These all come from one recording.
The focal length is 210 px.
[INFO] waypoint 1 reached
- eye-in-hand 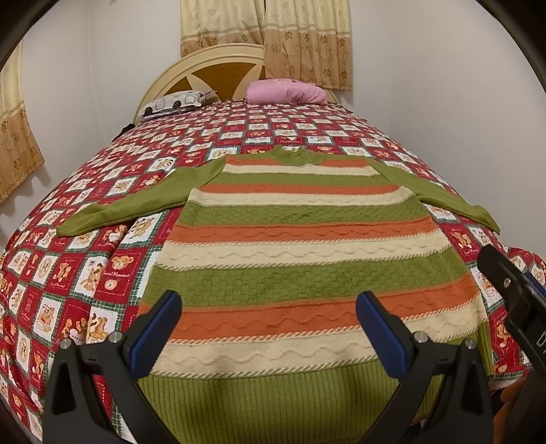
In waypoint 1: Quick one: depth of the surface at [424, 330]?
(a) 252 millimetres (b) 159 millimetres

b

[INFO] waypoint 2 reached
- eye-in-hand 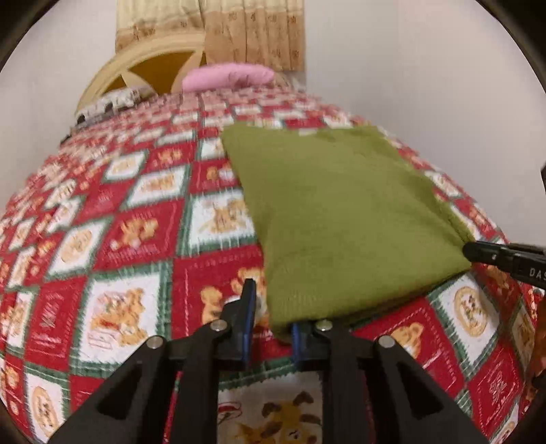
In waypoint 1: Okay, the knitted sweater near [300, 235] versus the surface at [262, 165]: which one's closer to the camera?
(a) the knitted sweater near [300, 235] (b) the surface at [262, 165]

a

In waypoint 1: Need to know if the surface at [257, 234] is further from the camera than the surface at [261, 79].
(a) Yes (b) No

b

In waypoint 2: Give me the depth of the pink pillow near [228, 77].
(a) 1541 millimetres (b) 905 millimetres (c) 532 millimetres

b

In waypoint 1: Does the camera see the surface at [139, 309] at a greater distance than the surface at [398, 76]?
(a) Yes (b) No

b

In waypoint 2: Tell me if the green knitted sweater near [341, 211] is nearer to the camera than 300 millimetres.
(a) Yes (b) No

a

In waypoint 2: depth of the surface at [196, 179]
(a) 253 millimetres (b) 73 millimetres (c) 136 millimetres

a

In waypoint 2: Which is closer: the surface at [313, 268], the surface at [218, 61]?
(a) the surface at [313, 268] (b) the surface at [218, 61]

a

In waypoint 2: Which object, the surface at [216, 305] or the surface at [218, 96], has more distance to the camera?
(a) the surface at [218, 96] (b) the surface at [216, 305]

a

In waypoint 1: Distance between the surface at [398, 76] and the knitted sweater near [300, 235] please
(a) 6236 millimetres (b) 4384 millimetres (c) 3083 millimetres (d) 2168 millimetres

d

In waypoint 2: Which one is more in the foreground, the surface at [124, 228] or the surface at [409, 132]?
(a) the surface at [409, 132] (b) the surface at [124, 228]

b

